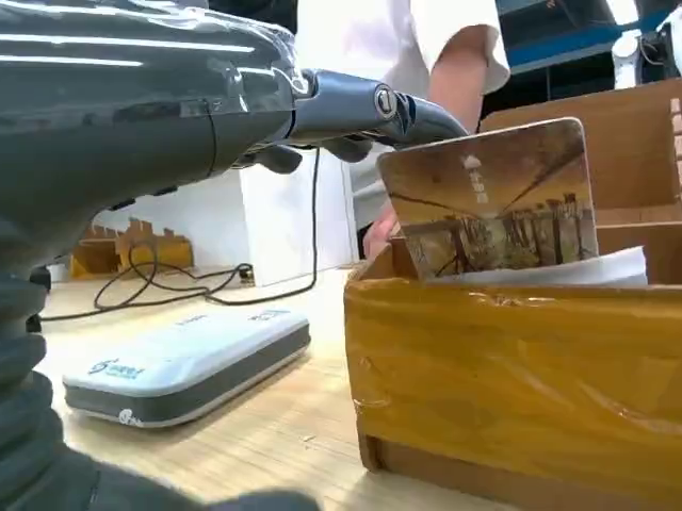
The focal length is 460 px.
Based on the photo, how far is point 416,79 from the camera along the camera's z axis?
29.80 inches

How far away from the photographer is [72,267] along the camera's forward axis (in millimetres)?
858

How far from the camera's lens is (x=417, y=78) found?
2.480 feet

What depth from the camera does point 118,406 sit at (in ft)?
0.711

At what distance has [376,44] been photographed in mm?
751

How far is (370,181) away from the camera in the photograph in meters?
0.776

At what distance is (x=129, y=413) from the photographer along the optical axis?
0.704 feet
